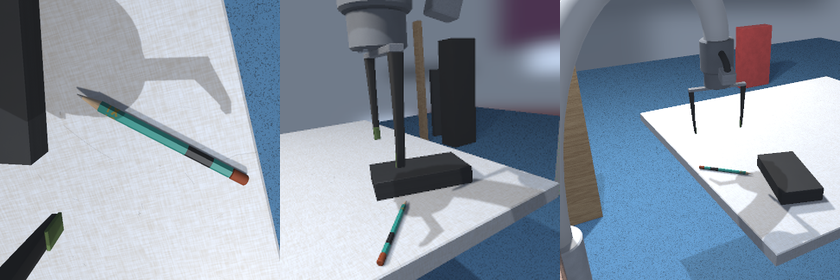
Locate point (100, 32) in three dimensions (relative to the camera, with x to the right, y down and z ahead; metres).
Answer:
(-0.026, -0.072, 0.249)

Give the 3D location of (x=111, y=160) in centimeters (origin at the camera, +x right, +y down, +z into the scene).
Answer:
(-2.1, 1.5, 27.3)

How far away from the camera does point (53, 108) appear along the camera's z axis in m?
0.267

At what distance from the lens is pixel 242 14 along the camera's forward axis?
95.7 cm

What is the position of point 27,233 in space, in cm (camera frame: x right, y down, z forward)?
(-8.9, 7.5, 29.8)

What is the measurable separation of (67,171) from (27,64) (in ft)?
0.282

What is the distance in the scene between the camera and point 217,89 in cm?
24.8

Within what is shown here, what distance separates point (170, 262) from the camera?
0.950 feet

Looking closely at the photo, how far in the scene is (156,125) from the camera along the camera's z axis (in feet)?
0.855

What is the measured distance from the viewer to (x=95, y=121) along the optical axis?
26.6 cm

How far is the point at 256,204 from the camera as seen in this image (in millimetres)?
267

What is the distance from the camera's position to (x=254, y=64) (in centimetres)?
98.7

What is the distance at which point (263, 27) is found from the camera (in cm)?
95.8

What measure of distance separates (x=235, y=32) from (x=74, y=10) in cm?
81.3

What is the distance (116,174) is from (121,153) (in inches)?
0.68
